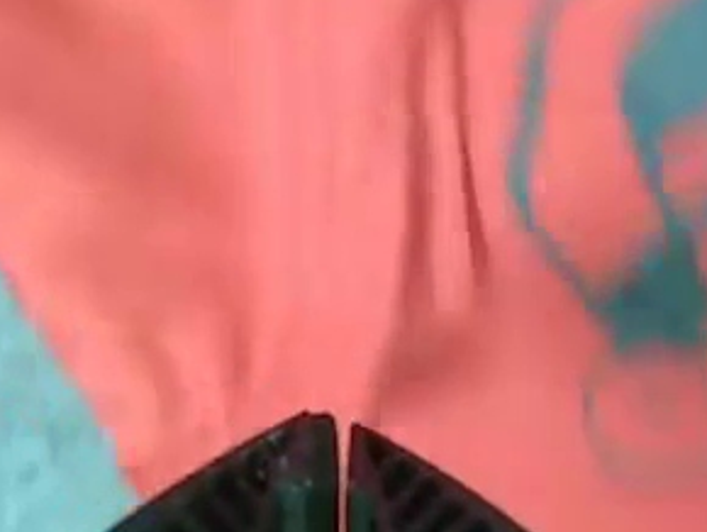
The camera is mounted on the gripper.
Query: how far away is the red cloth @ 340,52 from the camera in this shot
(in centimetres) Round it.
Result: 17
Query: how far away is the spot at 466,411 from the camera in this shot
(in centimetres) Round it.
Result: 19
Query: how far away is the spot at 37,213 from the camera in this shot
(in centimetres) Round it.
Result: 18
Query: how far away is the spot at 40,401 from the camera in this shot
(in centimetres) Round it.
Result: 20
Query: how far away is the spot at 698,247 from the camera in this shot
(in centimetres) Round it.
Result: 18
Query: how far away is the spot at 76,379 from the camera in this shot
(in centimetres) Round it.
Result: 19
